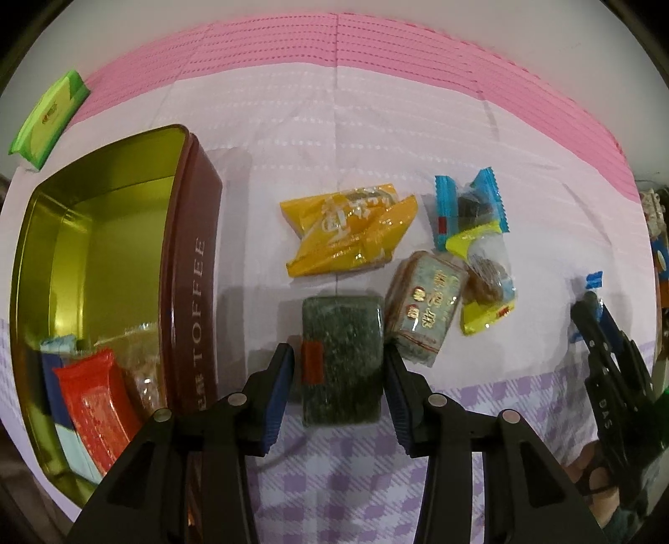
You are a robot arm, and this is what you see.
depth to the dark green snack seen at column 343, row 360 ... 107 millimeters
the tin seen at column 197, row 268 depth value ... 109 millimeters
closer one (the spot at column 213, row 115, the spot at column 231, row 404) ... the spot at column 231, row 404
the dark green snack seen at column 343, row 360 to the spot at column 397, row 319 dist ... 29 millimeters
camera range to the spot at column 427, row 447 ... 65 millimeters
